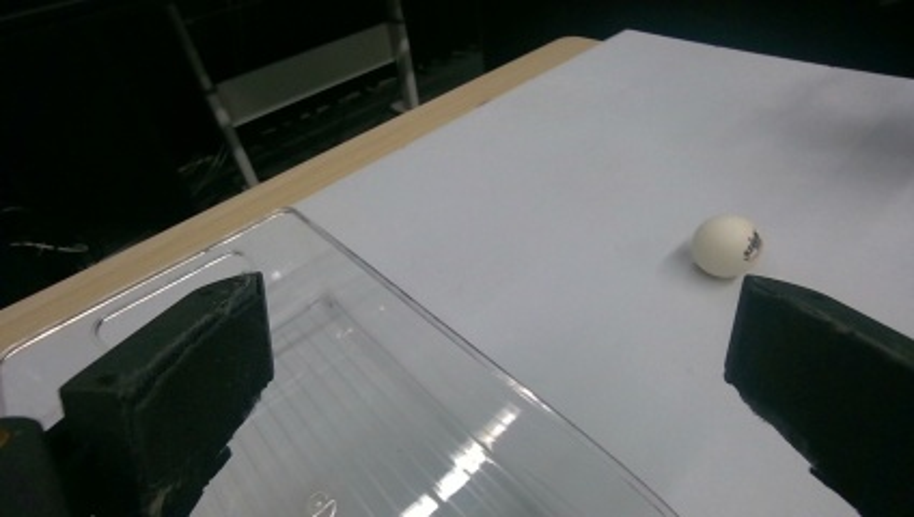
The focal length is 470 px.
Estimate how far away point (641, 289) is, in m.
0.309
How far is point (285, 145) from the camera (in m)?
2.022
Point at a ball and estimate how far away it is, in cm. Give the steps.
Position in the image: (725, 246)
Opposite edges: (727, 214), (727, 278)
Size in pixels = 278 - 214 = 64 px
True size ~ 4.0 cm
Depth = focal length * true size / size in pixels = 470 * 4.0 / 64 = 29.4 cm
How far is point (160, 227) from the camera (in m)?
1.400
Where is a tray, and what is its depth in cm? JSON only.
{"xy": [432, 429], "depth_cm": 25.3}
